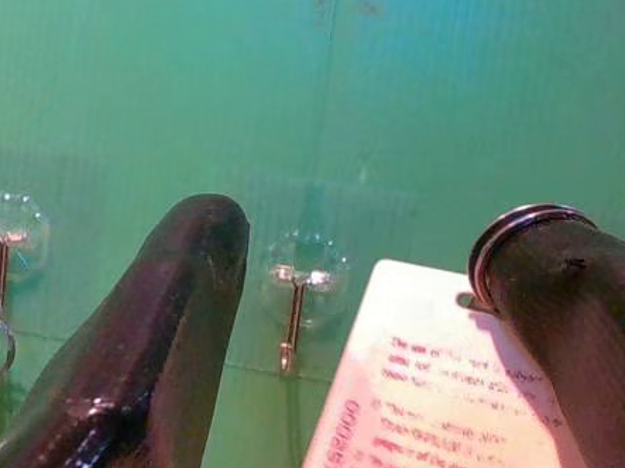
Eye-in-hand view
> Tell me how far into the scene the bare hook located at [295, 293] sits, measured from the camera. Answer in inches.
7.0
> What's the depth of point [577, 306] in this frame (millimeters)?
74
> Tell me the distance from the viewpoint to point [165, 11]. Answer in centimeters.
17.8
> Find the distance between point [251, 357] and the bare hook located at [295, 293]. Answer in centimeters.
2.5
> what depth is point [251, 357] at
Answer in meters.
0.184
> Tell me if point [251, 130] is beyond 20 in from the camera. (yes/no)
No
